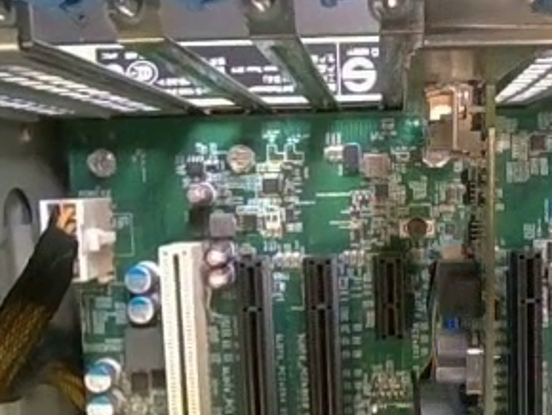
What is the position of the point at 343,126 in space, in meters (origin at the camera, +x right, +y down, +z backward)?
(0.021, -0.024, -0.227)

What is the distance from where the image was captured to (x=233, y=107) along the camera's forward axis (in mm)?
227

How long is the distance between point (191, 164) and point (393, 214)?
63 mm

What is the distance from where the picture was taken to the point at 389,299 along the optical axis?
0.223 meters

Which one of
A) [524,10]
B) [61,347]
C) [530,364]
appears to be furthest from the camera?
[61,347]

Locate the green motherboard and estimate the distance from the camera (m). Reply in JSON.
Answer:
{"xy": [356, 183], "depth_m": 0.228}

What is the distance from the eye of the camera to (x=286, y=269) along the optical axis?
231 mm

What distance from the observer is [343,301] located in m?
0.228

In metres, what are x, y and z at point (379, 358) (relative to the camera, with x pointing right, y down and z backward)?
(0.032, 0.047, -0.227)

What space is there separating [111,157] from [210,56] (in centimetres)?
10.5

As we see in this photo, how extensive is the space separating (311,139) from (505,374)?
9.3 cm

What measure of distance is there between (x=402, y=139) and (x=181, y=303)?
8.1 centimetres

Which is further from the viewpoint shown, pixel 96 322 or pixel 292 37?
pixel 96 322

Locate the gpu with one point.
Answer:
[446,355]

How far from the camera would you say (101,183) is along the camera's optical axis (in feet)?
0.782

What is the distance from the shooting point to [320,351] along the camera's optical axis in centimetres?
22.6

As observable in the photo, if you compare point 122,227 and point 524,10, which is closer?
point 524,10

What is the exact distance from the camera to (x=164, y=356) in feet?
0.763

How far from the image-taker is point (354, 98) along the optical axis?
211mm
